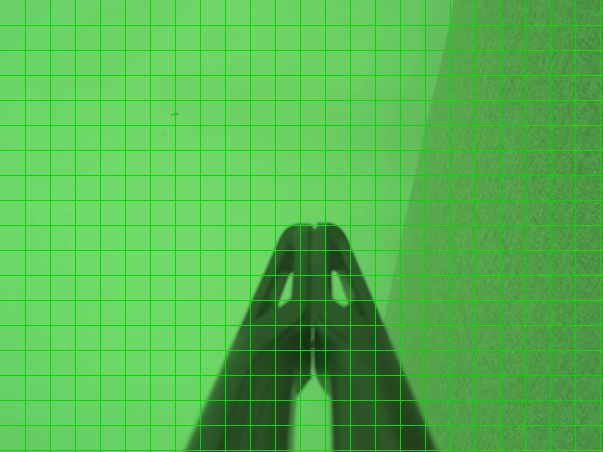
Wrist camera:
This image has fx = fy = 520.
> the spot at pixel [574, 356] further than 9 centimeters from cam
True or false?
true
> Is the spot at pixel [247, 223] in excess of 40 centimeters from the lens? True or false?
true
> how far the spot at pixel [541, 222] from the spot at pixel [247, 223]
Looks like 46.5 centimeters.
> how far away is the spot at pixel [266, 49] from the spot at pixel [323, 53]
roughly 5.9 centimeters
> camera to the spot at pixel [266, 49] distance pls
Somewhere near 51.9 centimeters.
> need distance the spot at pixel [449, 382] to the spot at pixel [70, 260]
roughly 51.7 centimeters
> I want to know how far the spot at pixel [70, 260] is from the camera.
It's about 67.4 centimeters away.
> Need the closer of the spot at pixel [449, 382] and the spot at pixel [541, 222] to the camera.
Pretty sure it's the spot at pixel [541, 222].
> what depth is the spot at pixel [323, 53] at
That's 52.3 centimeters.
